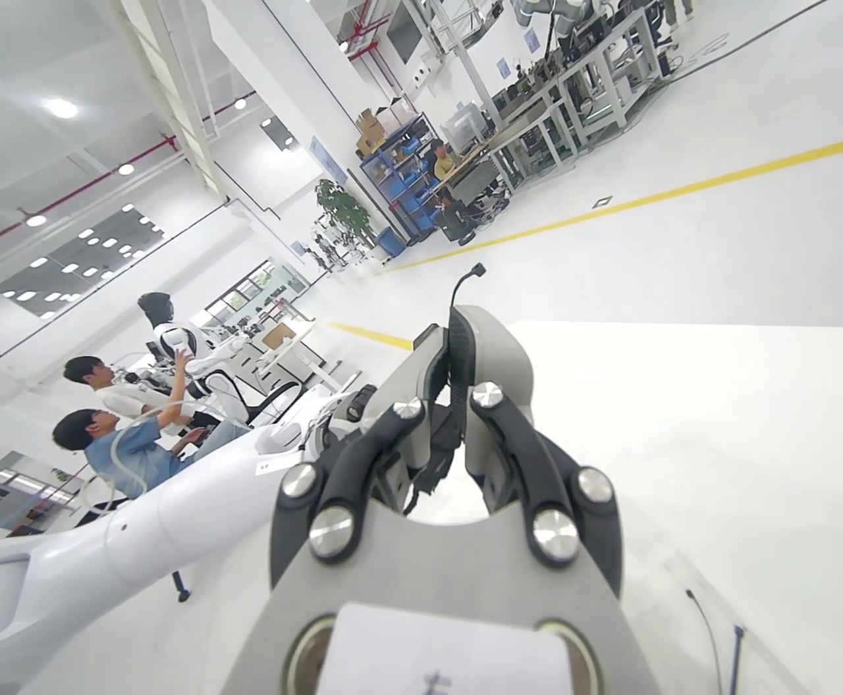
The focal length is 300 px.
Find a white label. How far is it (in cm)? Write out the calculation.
Position in the image: (382, 650)
Endpoints: (328, 649), (566, 649)
Apparent span = 566 - 328 = 238 px
Actual span ≈ 3.6 cm
Distance from the camera = focal length * actual span / apparent span = 300 * 3.6 / 238 = 4.5 cm
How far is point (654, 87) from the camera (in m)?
3.234
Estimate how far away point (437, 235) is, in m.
4.745
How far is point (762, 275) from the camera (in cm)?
111.5
